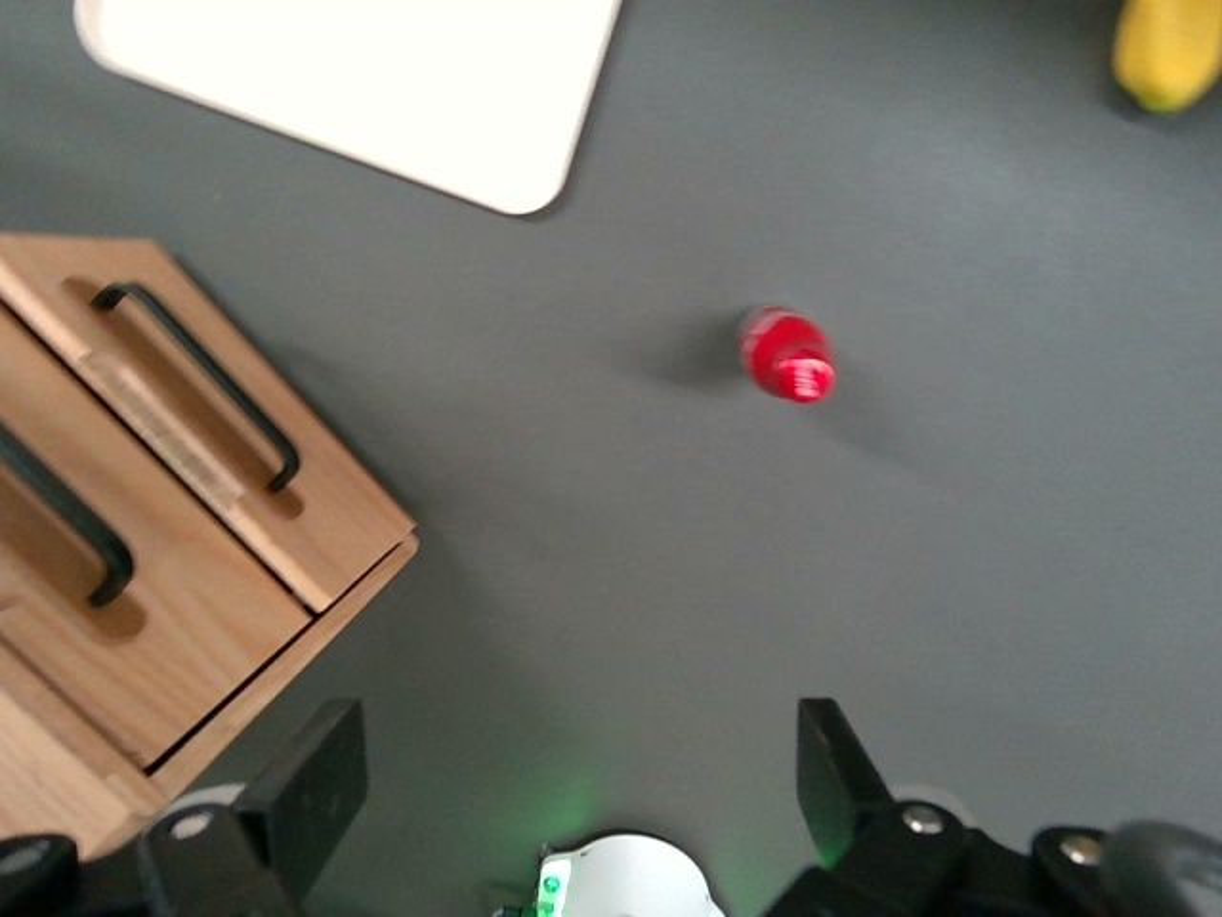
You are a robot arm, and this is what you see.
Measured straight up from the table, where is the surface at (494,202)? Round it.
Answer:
0 centimetres
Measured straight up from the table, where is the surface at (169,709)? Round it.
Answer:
29 centimetres
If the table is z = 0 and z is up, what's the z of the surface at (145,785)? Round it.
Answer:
33 centimetres
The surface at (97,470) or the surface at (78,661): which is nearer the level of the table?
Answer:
the surface at (97,470)
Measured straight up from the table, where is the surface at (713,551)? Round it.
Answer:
0 centimetres
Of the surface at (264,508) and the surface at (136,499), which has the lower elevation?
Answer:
the surface at (264,508)
